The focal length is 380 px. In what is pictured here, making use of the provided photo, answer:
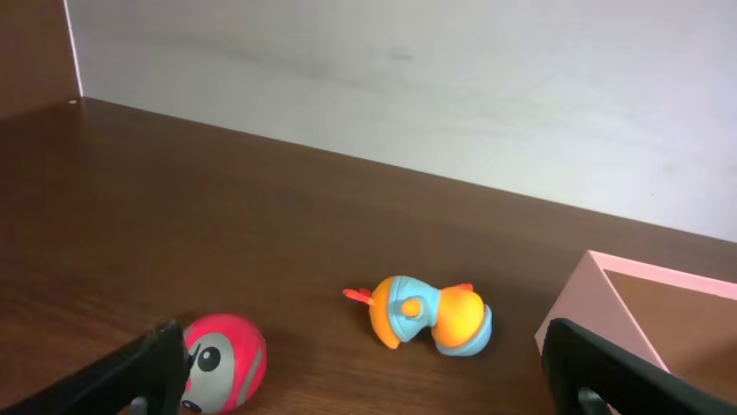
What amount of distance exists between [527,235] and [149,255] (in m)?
0.449

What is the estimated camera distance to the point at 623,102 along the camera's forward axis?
0.532 m

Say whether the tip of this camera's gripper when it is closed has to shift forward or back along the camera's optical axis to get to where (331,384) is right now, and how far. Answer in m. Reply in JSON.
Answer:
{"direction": "forward", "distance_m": 0.172}

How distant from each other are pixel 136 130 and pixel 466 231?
0.513 meters

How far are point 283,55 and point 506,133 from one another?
0.359 metres

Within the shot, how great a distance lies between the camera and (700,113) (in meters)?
0.527

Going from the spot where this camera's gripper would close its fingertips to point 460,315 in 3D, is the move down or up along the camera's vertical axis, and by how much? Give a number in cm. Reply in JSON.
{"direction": "down", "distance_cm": 5.0}

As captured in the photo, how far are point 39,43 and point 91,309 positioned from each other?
50.3 centimetres

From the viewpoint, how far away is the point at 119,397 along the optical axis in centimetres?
7.0

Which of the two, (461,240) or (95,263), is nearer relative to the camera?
(95,263)

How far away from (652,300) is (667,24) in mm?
394

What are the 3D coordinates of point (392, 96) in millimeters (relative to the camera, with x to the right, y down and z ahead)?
(34, -171, 572)

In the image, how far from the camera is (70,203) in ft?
1.283

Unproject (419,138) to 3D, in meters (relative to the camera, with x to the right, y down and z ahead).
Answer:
(0.080, -0.111, 0.598)

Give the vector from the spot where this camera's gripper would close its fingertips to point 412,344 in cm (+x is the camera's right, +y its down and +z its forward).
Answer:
(3.7, 8.0, 21.7)

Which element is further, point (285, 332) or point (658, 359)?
point (285, 332)

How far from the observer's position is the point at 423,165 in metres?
0.619

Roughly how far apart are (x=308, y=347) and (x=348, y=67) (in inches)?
16.44

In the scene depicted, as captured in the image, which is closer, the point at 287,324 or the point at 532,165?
the point at 287,324

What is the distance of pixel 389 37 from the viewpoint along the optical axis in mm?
533

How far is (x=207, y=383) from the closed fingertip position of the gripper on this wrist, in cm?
15.2

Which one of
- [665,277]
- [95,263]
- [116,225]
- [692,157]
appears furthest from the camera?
[692,157]

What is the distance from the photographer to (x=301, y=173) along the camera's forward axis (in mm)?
540

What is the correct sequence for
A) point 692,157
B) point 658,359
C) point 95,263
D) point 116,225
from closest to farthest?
point 658,359
point 95,263
point 116,225
point 692,157

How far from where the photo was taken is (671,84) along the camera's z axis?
1.686 feet

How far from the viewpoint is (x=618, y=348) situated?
0.244 ft

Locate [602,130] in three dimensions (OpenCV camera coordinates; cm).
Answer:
(34.9, -11.6, 55.5)
